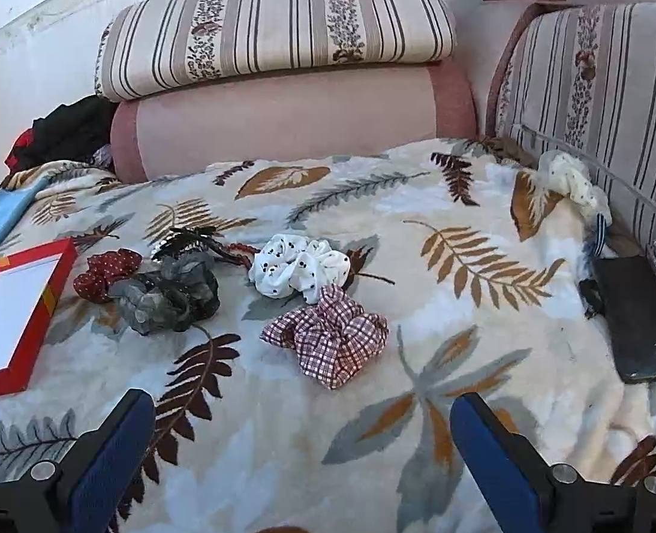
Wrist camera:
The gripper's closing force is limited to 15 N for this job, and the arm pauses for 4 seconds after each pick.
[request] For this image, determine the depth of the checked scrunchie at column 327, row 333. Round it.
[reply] 25 cm
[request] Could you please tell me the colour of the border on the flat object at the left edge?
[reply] Red
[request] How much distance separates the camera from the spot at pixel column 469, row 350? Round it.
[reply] 26 cm
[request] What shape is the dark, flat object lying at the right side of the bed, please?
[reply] Rectangular
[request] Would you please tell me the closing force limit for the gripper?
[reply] The gripper's closing force is limited to 15 N.
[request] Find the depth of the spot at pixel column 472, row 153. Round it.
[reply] 62 cm
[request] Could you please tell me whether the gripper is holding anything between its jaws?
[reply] No, it isn't.
